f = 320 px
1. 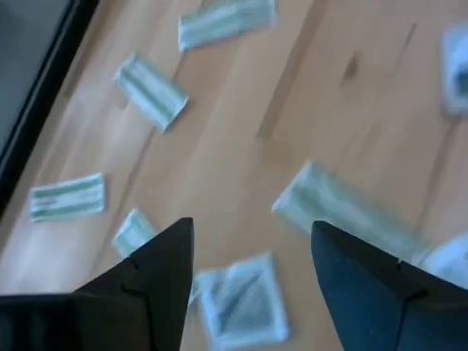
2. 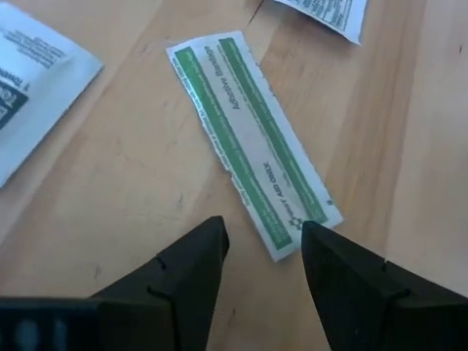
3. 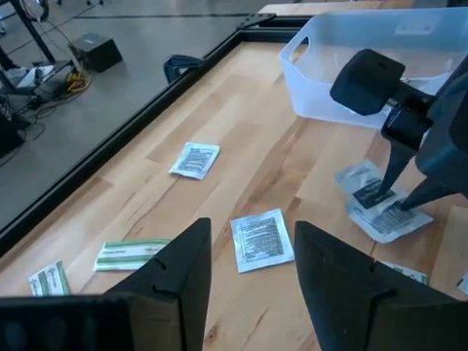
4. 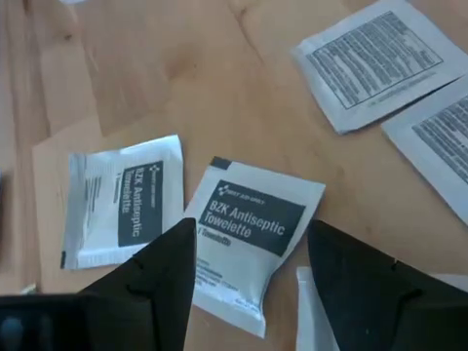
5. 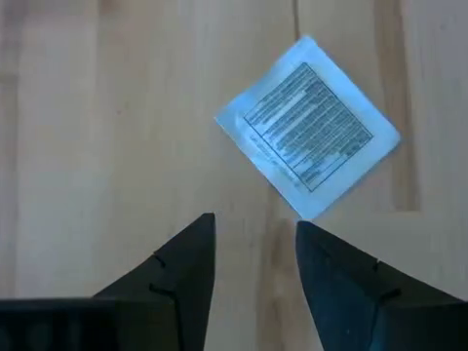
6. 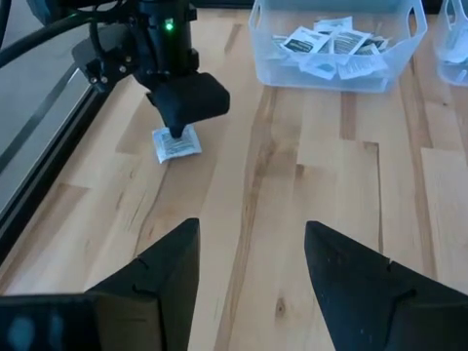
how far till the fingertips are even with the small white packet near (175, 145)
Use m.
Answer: 0.272 m
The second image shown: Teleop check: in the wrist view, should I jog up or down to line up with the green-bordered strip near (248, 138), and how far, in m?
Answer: 0.034 m up
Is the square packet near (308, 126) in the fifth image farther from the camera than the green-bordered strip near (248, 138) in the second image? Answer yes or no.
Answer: Yes
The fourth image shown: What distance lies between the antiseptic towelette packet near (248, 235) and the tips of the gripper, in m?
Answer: 0.007 m
